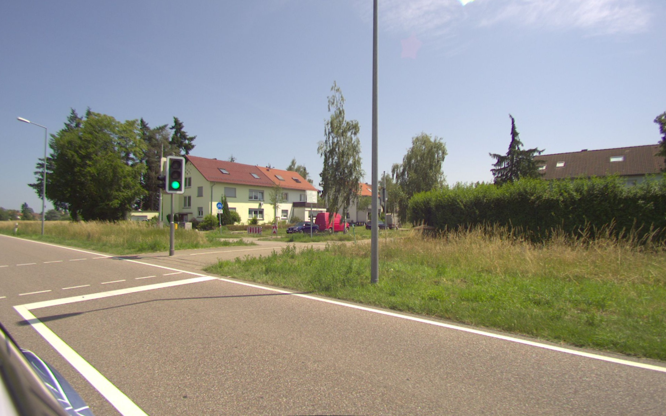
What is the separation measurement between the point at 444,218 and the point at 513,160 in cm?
2140

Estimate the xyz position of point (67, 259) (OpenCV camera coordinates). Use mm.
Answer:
(-9927, 1959, 13192)

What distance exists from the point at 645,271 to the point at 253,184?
48.1m

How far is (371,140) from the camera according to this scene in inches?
273

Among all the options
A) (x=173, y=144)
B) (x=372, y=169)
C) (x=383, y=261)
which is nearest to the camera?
(x=372, y=169)

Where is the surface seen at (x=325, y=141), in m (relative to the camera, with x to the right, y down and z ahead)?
(-0.19, -4.92, 27.01)

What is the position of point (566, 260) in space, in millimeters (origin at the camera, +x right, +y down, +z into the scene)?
(5251, 1156, 7627)

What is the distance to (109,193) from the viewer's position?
49.5 meters

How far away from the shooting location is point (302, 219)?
56.3 meters

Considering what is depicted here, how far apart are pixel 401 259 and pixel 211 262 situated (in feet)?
20.3

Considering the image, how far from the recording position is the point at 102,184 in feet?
160

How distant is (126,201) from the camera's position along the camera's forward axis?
5066 cm

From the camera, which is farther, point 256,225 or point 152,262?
point 256,225

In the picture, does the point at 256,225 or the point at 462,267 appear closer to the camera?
the point at 462,267

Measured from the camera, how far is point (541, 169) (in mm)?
35015

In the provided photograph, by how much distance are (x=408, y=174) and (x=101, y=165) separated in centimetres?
4238

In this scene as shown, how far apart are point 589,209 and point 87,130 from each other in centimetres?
6361

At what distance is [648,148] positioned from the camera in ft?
126

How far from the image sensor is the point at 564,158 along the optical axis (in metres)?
42.8

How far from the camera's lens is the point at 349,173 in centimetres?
2626

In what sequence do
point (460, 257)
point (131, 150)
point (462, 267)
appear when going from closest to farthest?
point (462, 267)
point (460, 257)
point (131, 150)

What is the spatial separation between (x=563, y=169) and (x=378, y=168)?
43.4 meters
